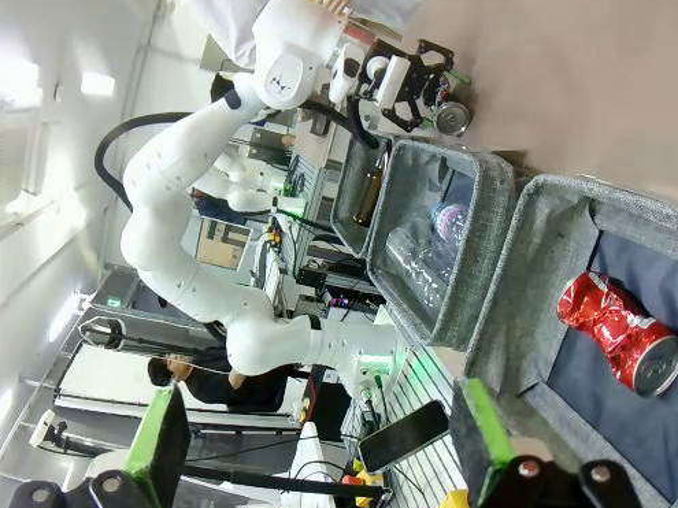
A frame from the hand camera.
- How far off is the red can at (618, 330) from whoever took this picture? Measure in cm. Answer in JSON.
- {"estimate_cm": 34.1}
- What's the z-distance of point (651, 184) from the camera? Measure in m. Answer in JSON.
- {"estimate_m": 0.380}
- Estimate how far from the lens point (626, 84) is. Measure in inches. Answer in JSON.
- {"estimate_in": 16.5}
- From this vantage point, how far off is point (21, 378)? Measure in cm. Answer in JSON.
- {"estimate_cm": 337.6}
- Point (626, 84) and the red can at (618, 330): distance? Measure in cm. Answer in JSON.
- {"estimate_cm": 25.2}
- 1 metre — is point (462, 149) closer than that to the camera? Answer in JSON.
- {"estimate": true}
